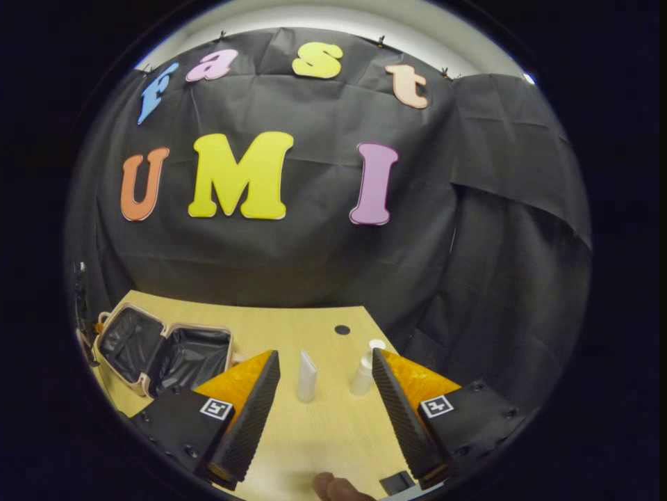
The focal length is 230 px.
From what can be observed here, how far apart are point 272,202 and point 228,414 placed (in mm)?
695

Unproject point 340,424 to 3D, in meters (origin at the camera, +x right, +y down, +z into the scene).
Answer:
(0.022, 0.437, 0.368)

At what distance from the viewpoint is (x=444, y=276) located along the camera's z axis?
37.57 inches

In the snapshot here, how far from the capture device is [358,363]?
0.589m

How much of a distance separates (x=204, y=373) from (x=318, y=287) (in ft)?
1.684

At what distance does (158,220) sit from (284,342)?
2.129 feet

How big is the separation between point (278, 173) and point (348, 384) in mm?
724

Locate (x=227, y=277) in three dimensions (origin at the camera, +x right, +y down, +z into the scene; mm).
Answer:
(-367, 101, 727)

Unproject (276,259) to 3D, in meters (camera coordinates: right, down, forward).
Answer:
(-0.189, 0.032, 0.739)

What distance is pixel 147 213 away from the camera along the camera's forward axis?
2.013 ft

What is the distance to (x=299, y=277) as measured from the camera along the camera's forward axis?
78.6cm

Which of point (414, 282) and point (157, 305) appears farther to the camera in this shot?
point (414, 282)

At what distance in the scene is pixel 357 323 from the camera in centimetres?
78.0

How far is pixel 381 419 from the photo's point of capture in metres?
0.384

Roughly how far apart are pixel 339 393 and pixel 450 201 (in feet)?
2.976

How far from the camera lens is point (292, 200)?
0.703m

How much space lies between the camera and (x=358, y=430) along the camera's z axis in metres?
0.351

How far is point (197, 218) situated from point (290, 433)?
0.745 metres

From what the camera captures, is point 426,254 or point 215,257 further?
point 426,254

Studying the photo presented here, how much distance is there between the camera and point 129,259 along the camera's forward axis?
62.0cm
